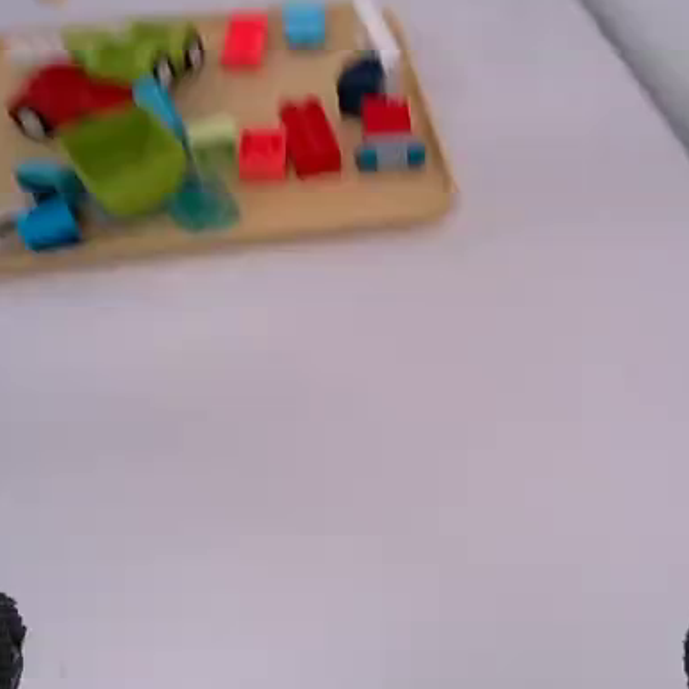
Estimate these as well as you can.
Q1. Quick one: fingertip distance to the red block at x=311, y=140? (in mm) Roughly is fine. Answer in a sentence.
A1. From the fingertips, the distance to the red block at x=311, y=140 comes to 433 mm.

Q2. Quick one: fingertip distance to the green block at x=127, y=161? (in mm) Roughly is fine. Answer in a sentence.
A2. From the fingertips, the distance to the green block at x=127, y=161 comes to 442 mm.

